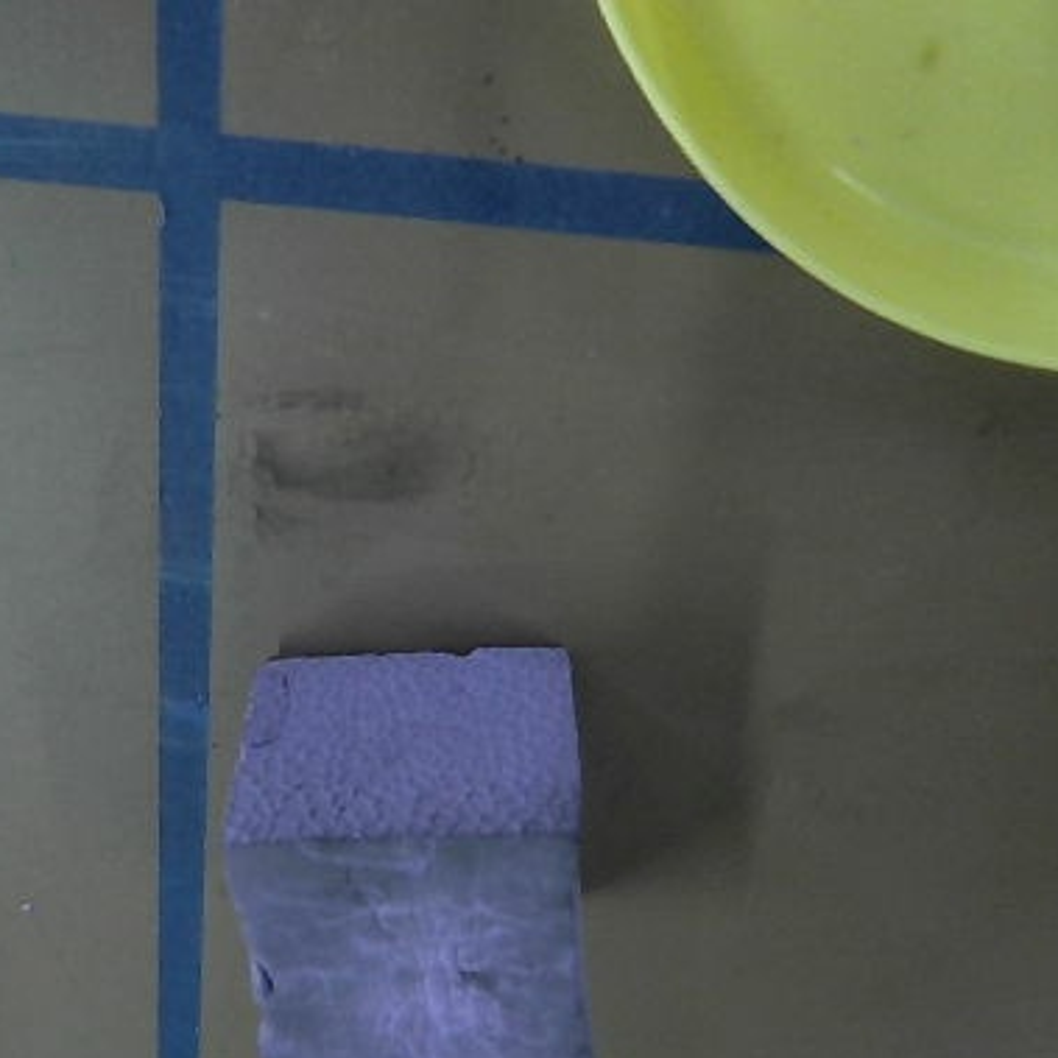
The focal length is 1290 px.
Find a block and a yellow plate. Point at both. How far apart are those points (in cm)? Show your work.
Block: at (403, 816), depth ≈ 20.0 cm
Yellow plate: at (1023, 180), depth ≈ 19.2 cm
Offset in the image plane ≈ 13.3 cm
Depth offset = 20.0 − 19.2 = 0.8 cm
Total distance = √(offset in the image plane² + depth offset²) = √(13.3² + 0.8²) = 13.3 cm
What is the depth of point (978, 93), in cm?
18.8
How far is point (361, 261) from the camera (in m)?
0.211
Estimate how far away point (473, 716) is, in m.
0.225
